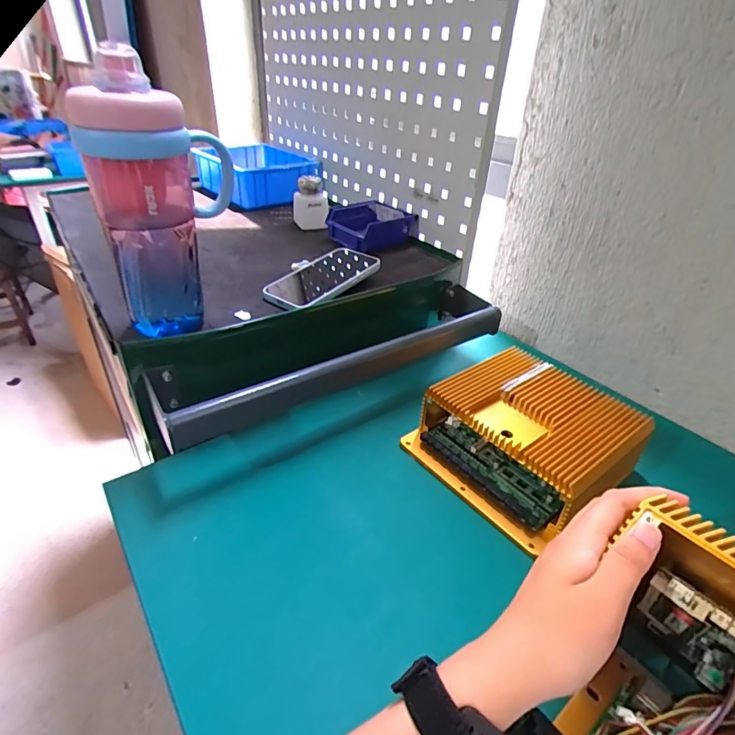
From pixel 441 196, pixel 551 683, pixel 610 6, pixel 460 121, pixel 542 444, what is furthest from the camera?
pixel 441 196

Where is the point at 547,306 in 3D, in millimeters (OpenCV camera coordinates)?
(266, -91, 672)

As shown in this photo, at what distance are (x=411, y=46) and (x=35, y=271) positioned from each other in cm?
178.3

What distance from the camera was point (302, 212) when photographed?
75.1 centimetres

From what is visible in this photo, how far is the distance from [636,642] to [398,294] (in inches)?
19.97

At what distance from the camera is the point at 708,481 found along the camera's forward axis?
48.7 cm

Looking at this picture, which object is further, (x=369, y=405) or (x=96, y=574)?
(x=96, y=574)

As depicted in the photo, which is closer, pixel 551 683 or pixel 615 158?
pixel 551 683

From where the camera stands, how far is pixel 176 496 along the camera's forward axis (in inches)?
17.60

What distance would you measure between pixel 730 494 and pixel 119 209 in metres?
0.650

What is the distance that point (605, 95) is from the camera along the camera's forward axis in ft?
1.703

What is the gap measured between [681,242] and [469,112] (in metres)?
0.294

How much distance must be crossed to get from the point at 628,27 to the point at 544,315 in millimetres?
346

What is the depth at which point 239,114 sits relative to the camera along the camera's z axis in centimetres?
134.6

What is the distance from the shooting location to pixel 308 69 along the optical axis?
31.71 inches

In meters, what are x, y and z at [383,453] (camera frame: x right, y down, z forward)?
(0.018, 0.096, 0.503)

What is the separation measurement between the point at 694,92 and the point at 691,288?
200mm

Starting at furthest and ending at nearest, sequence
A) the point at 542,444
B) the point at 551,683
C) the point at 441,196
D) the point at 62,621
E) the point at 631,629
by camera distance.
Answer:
the point at 62,621
the point at 441,196
the point at 542,444
the point at 631,629
the point at 551,683

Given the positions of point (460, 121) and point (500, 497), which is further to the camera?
point (460, 121)

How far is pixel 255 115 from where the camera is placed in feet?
4.521

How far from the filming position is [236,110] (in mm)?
1335

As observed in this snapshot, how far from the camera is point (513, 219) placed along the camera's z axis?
2.189 feet

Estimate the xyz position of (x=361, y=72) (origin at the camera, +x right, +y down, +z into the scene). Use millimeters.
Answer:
(-9, -459, 706)
